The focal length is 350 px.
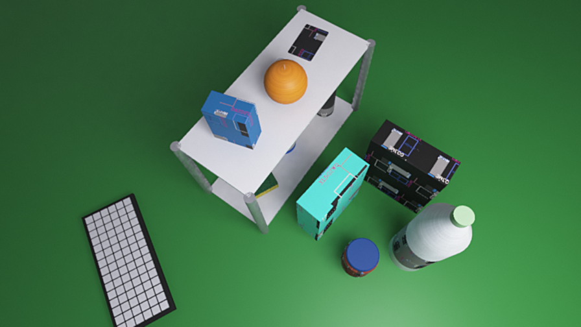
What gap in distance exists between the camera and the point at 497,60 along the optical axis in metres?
1.003

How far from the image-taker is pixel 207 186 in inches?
32.84

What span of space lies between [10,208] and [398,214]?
958 mm

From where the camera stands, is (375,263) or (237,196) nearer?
(375,263)

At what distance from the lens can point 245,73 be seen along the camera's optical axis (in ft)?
2.333

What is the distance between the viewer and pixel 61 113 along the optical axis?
98.8 centimetres

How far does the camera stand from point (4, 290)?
0.803 metres

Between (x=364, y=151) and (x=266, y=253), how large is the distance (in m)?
0.353

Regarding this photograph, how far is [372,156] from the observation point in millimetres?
751

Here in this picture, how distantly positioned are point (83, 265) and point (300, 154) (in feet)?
1.889

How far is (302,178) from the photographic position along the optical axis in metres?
0.878

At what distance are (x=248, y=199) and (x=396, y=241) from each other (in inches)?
13.24

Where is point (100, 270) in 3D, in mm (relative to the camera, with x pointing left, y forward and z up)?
(428, 796, -242)

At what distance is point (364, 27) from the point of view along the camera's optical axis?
3.512ft

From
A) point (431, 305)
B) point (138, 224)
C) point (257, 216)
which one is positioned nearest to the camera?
point (257, 216)

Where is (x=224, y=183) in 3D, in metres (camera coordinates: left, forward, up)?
(0.164, 0.879, -0.049)

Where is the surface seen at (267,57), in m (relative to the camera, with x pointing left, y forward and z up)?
(0.047, 0.725, 0.218)

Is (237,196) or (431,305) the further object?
(237,196)

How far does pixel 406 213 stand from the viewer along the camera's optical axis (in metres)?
0.839

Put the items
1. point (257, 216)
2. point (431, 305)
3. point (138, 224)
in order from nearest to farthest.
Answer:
point (257, 216), point (431, 305), point (138, 224)

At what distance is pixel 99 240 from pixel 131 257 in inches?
3.64

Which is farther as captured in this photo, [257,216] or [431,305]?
[431,305]

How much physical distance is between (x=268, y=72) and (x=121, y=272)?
1.816 feet
